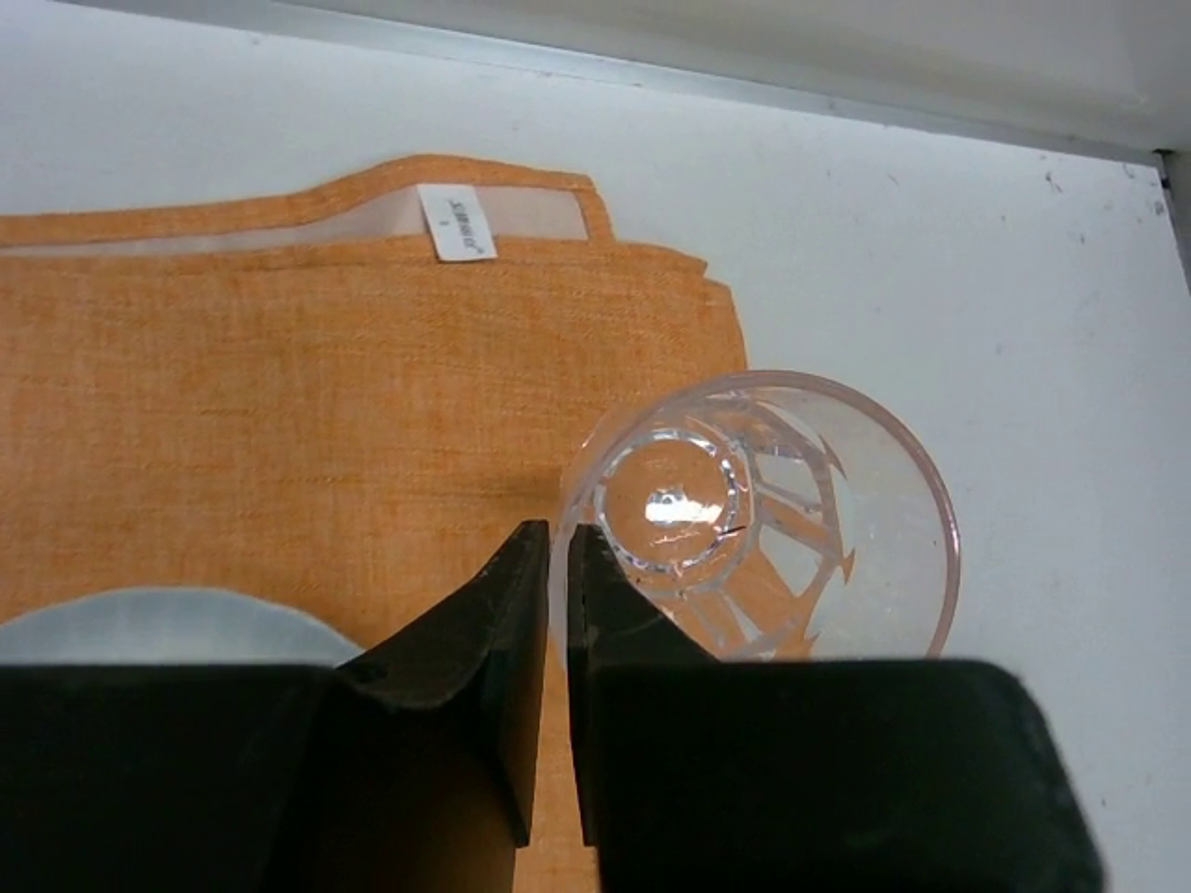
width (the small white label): 2.5 cm.
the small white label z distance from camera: 30.5 cm.
